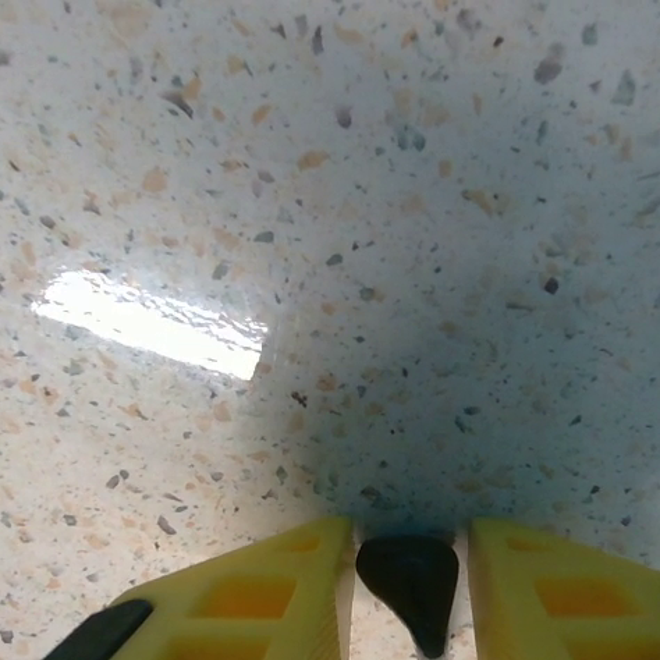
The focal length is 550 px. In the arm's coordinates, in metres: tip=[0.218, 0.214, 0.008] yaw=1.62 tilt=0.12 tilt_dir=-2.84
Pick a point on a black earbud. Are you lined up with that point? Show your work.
Black earbud: pixel (410, 578)
Spot straight below the gripper: (411, 542)
Error right in the image: about 0.000 m
Error up in the image: about -0.002 m
Image right, in the arm's axes = (cos(yaw), sin(yaw)) = (cos(1.62), sin(1.62)) = (-0.049, 0.999)
Image up, in the arm's axes = (-sin(yaw), cos(yaw)) = (-0.999, -0.049)
Move = error right * image right + error up * image up = 0.000 * (-0.049, 0.999) + (-0.002) * (-0.999, -0.049) = (0.002, 0.000) m
New position = tip + move = (0.218, 0.214) + (0.002, 0.000) = (0.220, 0.214) m
Length of the move = sqrt(0.002^2 + 0.000^2) = 0.002 m
Lined up (within 0.02 m)? 0.002 < 0.02, so yes
